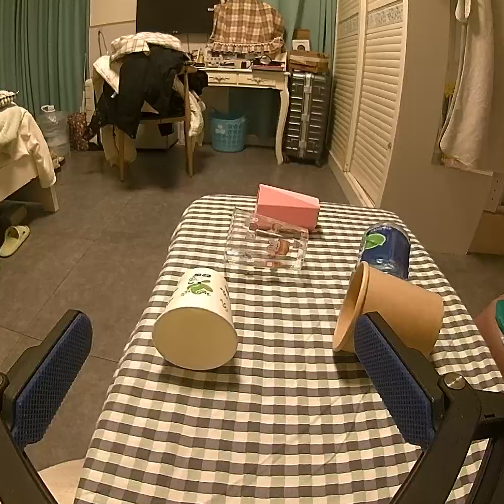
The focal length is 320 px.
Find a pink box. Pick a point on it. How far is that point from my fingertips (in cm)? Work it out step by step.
Where the fingertips would meet: at (222, 305), depth ≈ 13.1 cm
Pink box: at (286, 205), depth ≈ 46.6 cm
Ahead = object depth − fingertip depth = 46.6 − 13.1 = 33.5 cm
Right of the fingertips ≈ 9.5 cm
Down from the fingertips ≈ -6.0 cm
Total distance = √(ahead² + right² + down²) = √(33.5² + 9.5² + (-6.0)²) = 35.3 cm
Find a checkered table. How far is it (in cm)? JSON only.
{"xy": [260, 427], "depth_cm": 21.3}
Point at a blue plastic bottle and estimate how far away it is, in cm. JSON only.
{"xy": [386, 250], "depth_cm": 32.7}
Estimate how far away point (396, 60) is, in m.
1.167
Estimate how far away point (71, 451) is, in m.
0.558
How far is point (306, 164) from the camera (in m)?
2.423
